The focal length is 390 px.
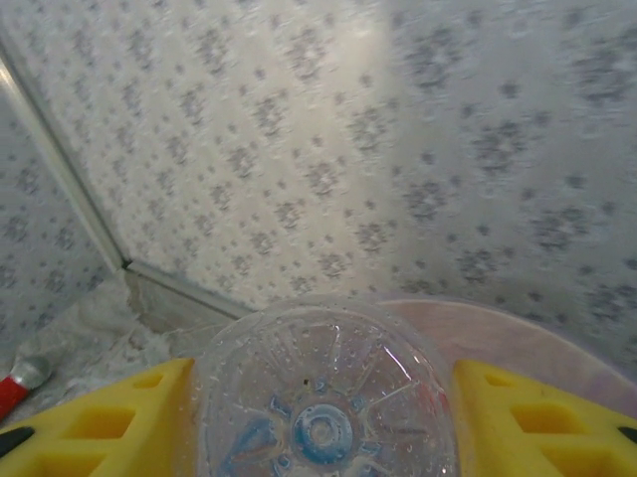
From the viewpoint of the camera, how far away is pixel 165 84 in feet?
1.536

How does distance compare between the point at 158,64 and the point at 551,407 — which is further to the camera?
the point at 158,64

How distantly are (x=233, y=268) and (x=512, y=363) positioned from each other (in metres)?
0.470

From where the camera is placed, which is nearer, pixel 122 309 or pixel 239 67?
pixel 239 67

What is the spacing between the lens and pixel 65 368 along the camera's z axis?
62.8cm

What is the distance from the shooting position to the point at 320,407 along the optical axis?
8.4 centimetres

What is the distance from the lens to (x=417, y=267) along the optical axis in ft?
1.424

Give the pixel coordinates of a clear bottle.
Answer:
(323, 383)

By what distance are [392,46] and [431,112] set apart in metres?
0.061

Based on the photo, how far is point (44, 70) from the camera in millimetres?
587

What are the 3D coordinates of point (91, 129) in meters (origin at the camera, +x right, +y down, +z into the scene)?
(-0.370, -0.177, 0.622)

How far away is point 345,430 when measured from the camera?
8.2cm

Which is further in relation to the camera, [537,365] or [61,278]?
[61,278]

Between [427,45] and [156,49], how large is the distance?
0.314 meters

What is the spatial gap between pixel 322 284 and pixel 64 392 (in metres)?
0.437

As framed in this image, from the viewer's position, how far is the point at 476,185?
0.339 m

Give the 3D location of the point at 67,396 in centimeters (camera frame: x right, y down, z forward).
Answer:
(-38.6, 24.1, 58.8)

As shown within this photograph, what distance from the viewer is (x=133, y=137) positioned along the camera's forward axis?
57.1cm
